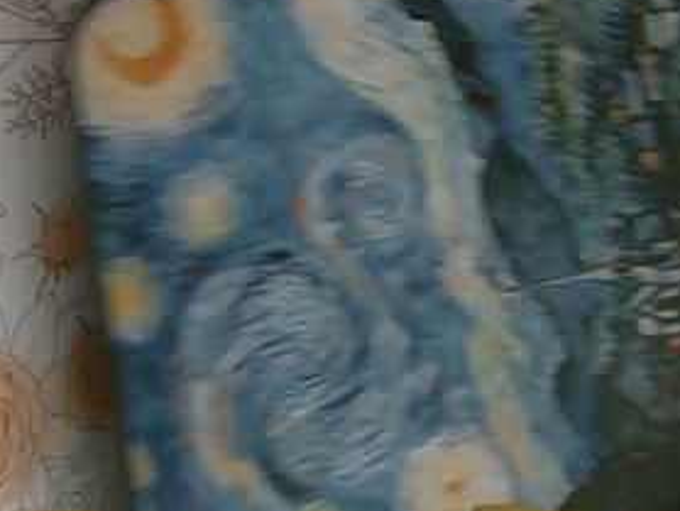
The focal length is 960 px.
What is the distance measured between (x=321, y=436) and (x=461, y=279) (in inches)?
1.63

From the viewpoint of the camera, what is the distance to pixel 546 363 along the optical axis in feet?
0.628

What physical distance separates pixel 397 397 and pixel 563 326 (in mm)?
35

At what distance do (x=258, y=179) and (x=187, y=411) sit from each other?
48mm

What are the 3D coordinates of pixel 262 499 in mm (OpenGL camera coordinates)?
(-16, -49, -193)

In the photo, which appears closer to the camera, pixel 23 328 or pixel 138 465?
pixel 138 465

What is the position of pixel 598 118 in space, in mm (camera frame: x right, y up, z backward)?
(50, 27, -186)

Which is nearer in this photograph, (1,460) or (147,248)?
(147,248)

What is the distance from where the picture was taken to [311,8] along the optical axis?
184 millimetres

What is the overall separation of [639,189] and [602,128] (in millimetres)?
14

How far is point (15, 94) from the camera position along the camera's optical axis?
234 millimetres

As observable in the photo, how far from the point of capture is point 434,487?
19.3 cm

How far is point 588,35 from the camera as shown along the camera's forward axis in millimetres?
185

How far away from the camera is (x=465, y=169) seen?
0.187 m

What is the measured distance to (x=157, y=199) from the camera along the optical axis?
185 mm

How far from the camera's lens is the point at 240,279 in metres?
0.188

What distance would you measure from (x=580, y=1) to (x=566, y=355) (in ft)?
0.226

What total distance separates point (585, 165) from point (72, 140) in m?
0.132

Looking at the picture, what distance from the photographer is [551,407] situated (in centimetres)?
19.2

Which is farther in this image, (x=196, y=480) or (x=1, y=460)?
(x=1, y=460)

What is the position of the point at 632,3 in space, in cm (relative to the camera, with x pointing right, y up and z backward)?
(5.6, 4.8, -18.4)
